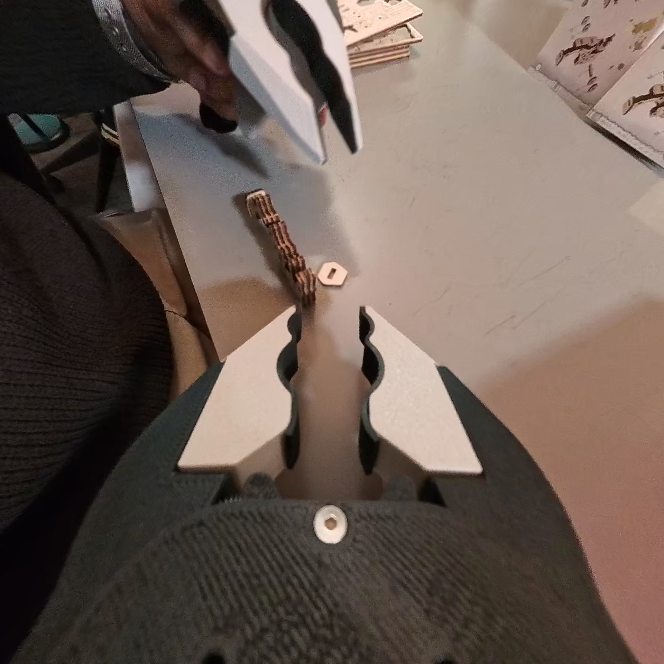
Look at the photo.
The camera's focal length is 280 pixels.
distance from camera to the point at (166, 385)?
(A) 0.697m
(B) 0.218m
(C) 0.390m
B
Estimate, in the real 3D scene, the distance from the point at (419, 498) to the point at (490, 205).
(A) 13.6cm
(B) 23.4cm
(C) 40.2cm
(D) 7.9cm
B
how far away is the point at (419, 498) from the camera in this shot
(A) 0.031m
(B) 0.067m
B
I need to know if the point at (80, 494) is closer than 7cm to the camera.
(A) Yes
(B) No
B
